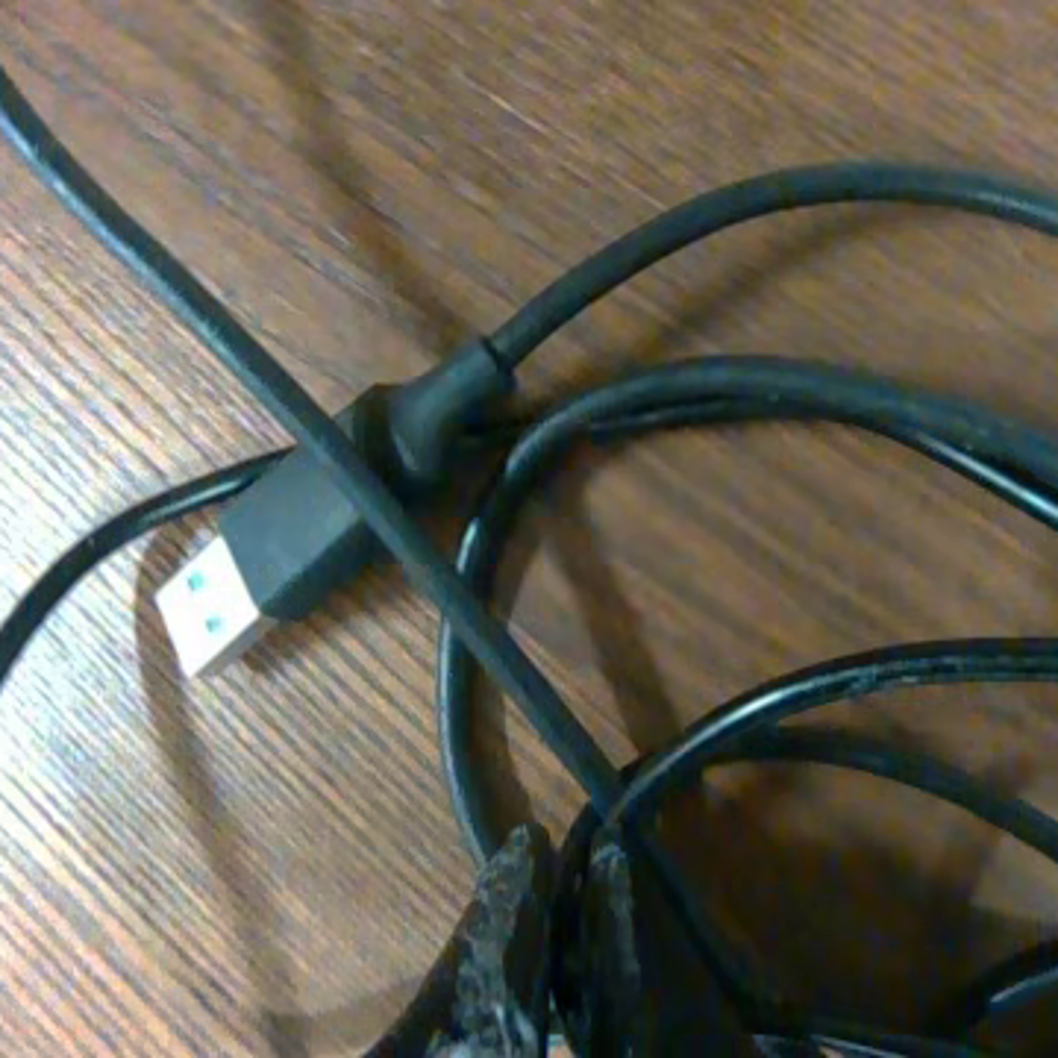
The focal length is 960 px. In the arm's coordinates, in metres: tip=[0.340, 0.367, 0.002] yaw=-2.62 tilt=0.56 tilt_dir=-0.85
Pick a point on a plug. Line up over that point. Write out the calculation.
Plug: pixel (292, 545)
Spot straight below the gripper: (591, 854)
Error right in the picture ≈ -0.033 m
Error up in the picture ≈ 0.034 m
Picture right, in the arm's axes = (cos(yaw), sin(yaw)) = (cos(-2.62), sin(-2.62)) = (-0.867, -0.498)
Picture up, in the arm's axes = (-sin(yaw), cos(yaw)) = (0.498, -0.867)
Move = error right × picture right + error up × picture up = -0.033 × (-0.867, -0.498) + 0.034 × (0.498, -0.867) = (0.046, -0.013) m
Target = tip + move = (0.340, 0.367) + (0.046, -0.013) = (0.386, 0.354) m
Length of the move = √(0.046² + (-0.013)²) = 0.048 m
Lined up already (within 0.02 m)? 0.048 ≥ 0.02, so no
